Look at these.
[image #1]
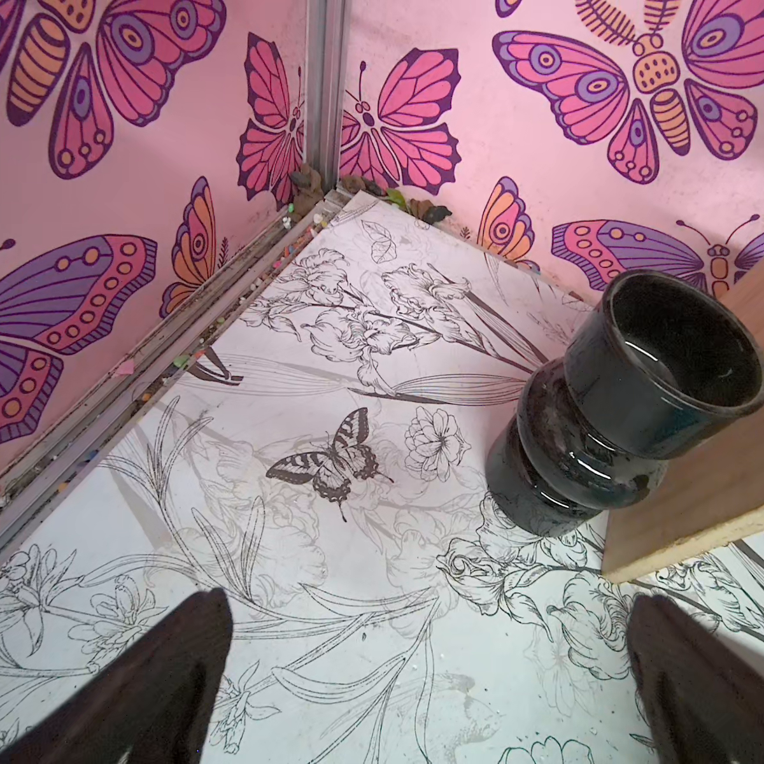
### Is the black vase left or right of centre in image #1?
right

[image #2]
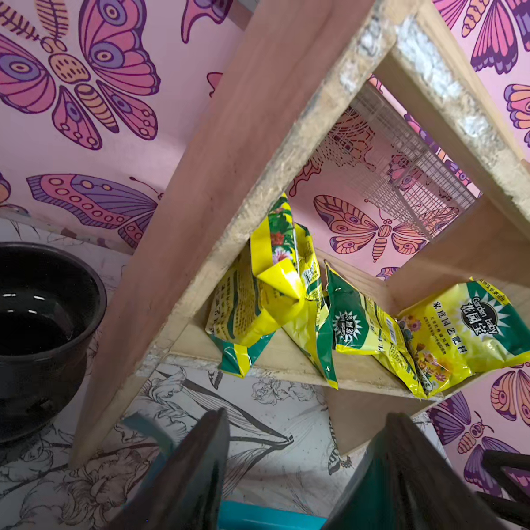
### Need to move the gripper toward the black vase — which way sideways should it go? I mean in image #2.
left

